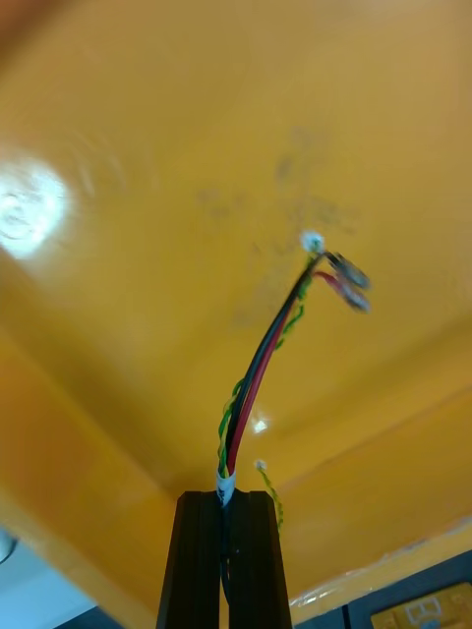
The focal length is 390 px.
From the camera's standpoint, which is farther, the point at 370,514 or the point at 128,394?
the point at 128,394

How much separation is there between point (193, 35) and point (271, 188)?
68 mm

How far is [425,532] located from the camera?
168 mm

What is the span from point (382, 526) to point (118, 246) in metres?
0.183

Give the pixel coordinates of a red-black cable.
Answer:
[264, 369]

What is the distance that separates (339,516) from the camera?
19.9 centimetres

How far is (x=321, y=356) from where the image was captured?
8.16 inches

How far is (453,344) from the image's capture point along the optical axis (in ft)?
0.668

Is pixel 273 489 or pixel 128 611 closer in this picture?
pixel 128 611

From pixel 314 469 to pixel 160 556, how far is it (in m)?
0.099

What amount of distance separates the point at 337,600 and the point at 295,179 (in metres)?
0.195

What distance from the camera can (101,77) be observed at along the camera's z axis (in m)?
0.161

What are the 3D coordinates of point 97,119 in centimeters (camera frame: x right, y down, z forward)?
(-5.6, -8.4, 16.6)

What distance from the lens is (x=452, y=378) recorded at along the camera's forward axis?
0.692ft

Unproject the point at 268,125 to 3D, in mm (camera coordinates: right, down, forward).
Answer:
(18, -82, 167)

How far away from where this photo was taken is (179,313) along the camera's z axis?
19.9 cm

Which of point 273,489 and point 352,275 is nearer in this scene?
point 352,275

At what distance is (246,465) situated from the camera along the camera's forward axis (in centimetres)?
23.3
